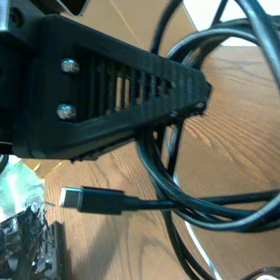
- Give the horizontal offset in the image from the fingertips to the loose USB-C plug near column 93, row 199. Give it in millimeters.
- left 27mm
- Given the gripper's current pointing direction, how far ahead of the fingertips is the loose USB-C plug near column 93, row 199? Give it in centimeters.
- about 1.1cm
